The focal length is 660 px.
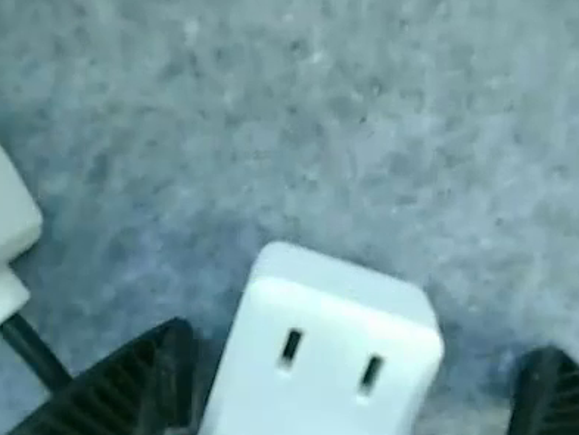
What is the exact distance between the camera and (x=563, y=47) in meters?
0.104

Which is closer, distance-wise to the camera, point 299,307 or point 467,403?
point 299,307

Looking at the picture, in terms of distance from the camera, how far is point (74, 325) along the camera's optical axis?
117 mm

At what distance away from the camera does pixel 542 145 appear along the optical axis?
0.107 meters

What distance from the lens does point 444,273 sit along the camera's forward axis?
0.111 metres

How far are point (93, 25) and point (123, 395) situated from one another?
0.059 m

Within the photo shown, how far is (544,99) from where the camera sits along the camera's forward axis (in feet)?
0.347

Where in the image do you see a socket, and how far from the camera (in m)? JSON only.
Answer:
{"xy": [316, 434], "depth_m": 0.097}

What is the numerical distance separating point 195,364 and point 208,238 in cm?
2.3

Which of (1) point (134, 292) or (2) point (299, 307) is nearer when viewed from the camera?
(2) point (299, 307)

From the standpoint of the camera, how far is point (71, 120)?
0.110m

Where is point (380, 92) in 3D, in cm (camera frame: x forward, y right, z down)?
(10.7, 1.4, -2.0)

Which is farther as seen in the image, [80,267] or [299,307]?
[80,267]

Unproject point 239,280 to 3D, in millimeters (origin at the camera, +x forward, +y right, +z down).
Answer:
(114, -9, 11)

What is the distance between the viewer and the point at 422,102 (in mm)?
107

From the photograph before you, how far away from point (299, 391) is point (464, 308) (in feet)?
0.111

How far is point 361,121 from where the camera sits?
0.353ft

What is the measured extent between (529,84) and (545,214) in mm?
21
